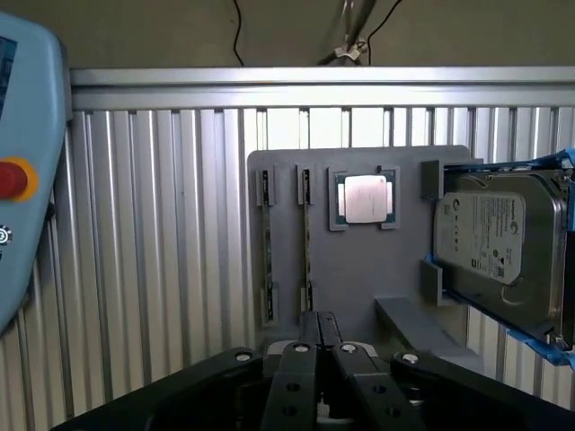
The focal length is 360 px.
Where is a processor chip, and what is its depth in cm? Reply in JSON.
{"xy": [364, 198], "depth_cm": 31.5}
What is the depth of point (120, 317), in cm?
34.2
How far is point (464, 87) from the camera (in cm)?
33.0
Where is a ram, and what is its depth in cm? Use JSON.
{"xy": [305, 243], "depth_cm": 32.7}
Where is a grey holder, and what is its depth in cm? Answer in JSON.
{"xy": [350, 279], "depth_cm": 33.5}
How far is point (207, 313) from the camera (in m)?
0.344
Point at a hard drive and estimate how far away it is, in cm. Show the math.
Pixel: (503, 243)
Edge pixels: (502, 170), (505, 324)
Apparent size = sqrt((505 - 502)**2 + (324 - 170)**2) = 154 px
Actual size ~ 10.1 cm
Depth = focal length * actual size / apparent size = 360 * 10.1 / 154 = 23.6 cm
